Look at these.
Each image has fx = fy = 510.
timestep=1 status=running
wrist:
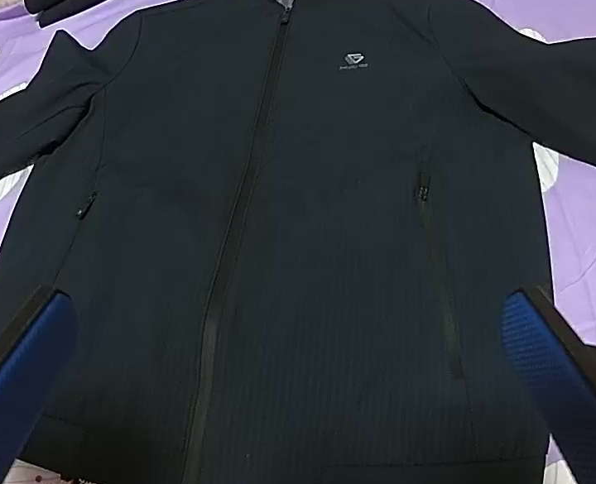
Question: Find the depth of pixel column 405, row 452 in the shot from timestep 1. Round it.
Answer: 31 cm

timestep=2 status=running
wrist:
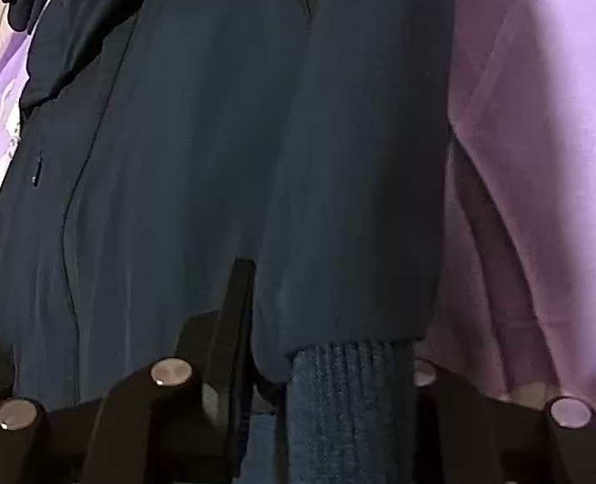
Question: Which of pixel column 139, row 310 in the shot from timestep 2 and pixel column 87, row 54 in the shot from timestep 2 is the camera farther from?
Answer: pixel column 87, row 54 in the shot from timestep 2

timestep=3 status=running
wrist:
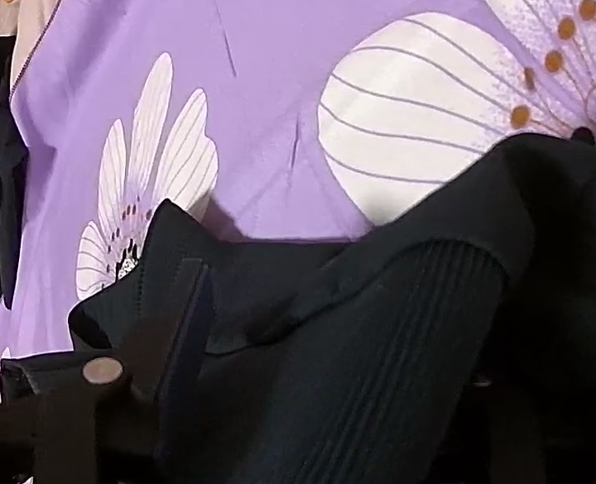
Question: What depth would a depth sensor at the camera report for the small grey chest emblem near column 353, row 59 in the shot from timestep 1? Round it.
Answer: 53 cm

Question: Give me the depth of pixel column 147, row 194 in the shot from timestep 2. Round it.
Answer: 21 cm

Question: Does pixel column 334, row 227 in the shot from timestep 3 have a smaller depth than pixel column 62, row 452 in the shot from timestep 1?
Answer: yes

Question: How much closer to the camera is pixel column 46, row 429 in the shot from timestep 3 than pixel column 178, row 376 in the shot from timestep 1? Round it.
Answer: 29 cm

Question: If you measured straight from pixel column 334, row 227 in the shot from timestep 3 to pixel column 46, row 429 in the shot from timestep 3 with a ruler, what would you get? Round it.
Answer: 12 cm

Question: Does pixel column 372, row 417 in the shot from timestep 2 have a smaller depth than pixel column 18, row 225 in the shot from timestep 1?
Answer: yes

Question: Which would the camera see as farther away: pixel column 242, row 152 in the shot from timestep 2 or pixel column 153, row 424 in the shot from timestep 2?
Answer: pixel column 242, row 152 in the shot from timestep 2

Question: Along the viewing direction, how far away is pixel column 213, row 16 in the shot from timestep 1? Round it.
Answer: 62 cm

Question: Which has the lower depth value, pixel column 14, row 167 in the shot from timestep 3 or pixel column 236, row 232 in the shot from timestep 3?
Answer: pixel column 236, row 232 in the shot from timestep 3

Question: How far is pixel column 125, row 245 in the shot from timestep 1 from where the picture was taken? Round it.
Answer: 44 cm

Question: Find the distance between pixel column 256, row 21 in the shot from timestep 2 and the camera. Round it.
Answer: 18 cm

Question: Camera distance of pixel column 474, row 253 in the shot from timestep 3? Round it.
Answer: 8 cm

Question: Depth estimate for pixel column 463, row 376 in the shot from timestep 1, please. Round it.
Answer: 33 cm

